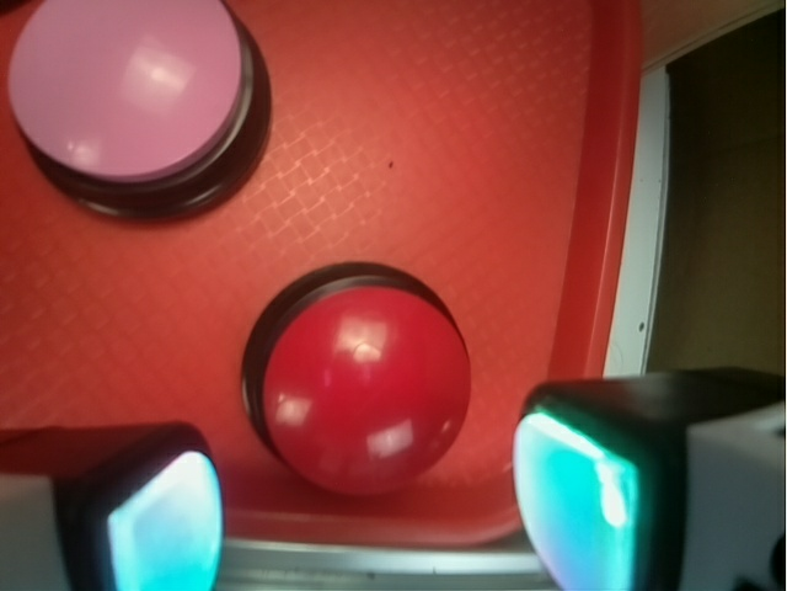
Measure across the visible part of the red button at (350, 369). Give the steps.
Physical span ≈ 8.0 cm
Edge pixels: (289, 284), (424, 471)
Span in the image = √((424 - 289)² + (471 - 284)²) = 231 px
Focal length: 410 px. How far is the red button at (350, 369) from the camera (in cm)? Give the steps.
Distance from the camera = focal length · physical span / span in the image = 410 · 8.0 / 231 = 14.2 cm
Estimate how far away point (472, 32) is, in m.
0.171
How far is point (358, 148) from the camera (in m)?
0.161
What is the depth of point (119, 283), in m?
0.143
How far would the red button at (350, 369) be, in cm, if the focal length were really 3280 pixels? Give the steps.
Distance from the camera = focal length · physical span / span in the image = 3280 · 8.0 / 231 = 113.6 cm
